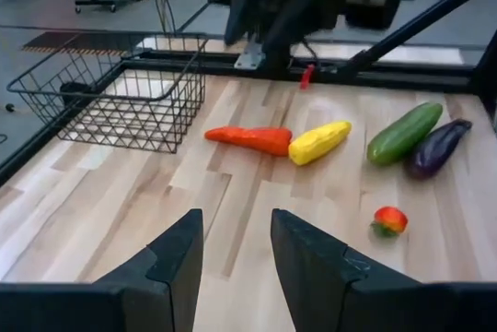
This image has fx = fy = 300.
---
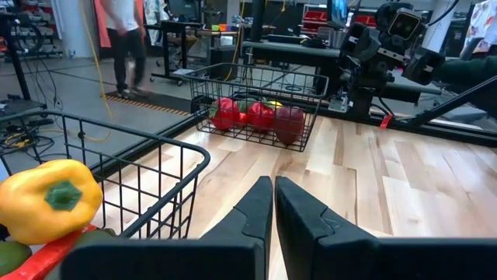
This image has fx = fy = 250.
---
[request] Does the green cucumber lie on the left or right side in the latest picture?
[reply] Left
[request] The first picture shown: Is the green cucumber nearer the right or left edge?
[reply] Right
